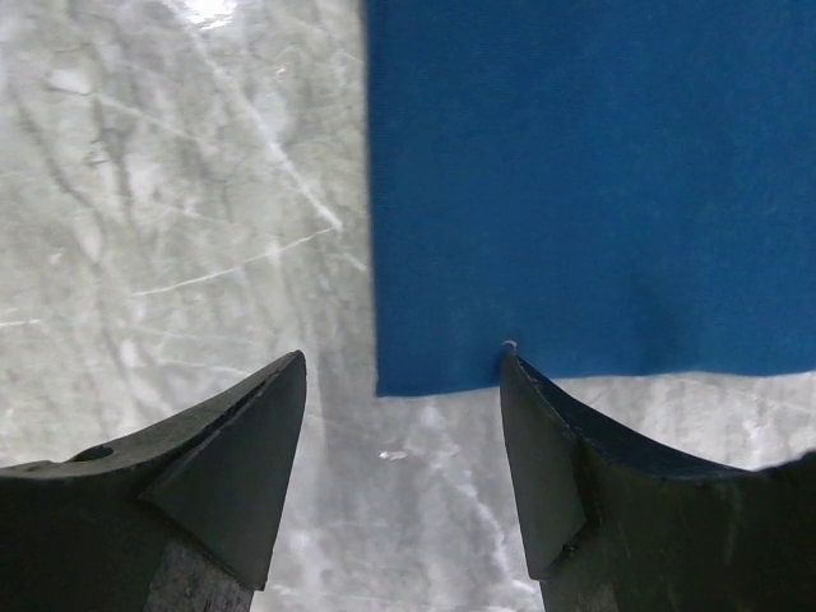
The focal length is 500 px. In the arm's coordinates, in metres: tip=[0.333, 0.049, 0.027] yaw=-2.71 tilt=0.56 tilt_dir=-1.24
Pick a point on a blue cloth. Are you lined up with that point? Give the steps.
Blue cloth: pixel (593, 166)
Spot straight below the gripper: (399, 343)
Gap right in the image ≈ 0.058 m
Gap up in the image ≈ 0.057 m
Image right, in the arm's axes = (cos(yaw), sin(yaw)) = (cos(-2.71), sin(-2.71)) = (-0.908, -0.418)
Image up, in the arm's axes = (-sin(yaw), cos(yaw)) = (0.418, -0.908)
Move = gap right × image right + gap up × image up = 0.058 × (-0.908, -0.418) + 0.057 × (0.418, -0.908) = (-0.029, -0.076) m
New position = tip + move = (0.333, 0.049) + (-0.029, -0.076) = (0.304, -0.027) m
Length of the move = √((-0.029)² + (-0.076)²) = 0.081 m
Lined up (within 0.02 m)? 0.081 ≥ 0.02, so no
